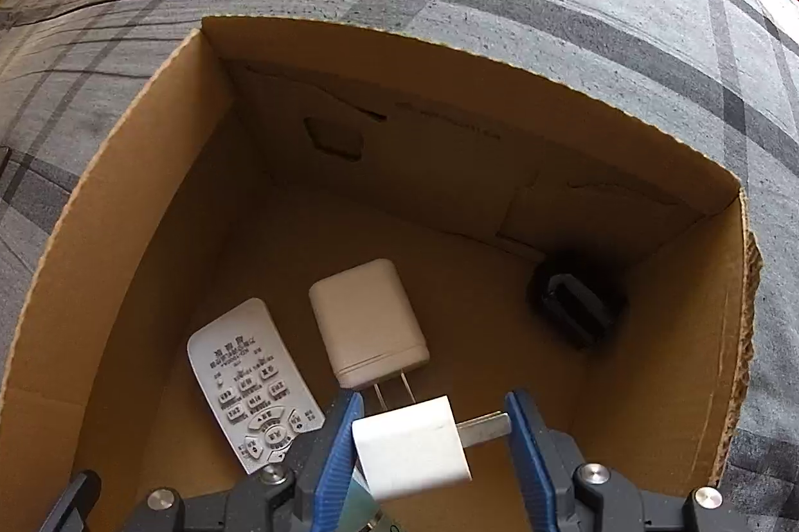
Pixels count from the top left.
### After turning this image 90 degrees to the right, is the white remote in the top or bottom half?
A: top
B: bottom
A

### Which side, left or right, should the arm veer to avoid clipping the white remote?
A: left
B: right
B

